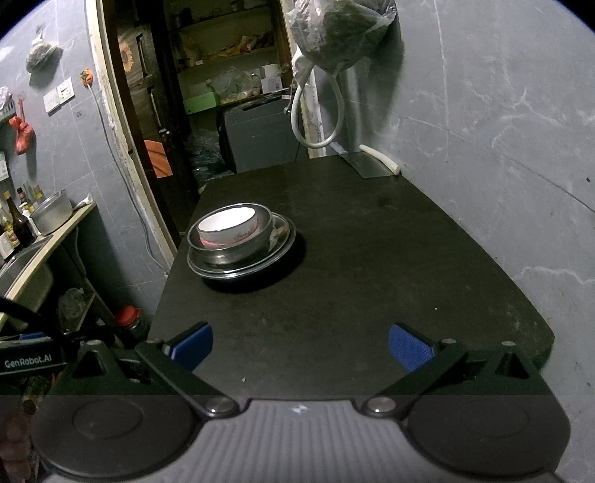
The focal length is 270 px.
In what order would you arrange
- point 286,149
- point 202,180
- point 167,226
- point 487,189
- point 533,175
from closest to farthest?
point 533,175, point 487,189, point 167,226, point 286,149, point 202,180

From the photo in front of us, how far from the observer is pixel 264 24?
1511 mm

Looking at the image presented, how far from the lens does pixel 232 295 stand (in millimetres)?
359

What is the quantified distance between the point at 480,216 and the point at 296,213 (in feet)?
1.06

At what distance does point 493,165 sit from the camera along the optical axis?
0.29m

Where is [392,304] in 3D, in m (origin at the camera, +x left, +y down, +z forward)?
(-0.105, 0.055, 0.306)

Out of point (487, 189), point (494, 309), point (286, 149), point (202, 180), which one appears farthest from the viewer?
point (202, 180)

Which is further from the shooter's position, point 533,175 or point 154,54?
point 154,54

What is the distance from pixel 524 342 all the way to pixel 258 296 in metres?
0.33

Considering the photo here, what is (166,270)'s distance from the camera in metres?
1.20

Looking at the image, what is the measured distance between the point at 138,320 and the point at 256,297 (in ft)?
3.74

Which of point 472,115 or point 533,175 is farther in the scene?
point 472,115

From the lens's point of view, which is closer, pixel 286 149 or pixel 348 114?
pixel 348 114

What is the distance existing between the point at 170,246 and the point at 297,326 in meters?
1.05

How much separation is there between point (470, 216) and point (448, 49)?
265 mm

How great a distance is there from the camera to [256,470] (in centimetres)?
3.5

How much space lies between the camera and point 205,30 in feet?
4.82

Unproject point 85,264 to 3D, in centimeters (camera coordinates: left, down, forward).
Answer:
(109.2, 3.9, 107.3)

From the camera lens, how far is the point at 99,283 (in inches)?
45.38

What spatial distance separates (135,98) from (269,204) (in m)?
1.61

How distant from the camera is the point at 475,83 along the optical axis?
26.0 cm

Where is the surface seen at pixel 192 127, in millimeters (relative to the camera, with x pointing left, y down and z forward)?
(865, -1018, 1887)

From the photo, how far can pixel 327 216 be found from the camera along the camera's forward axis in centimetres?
48.5
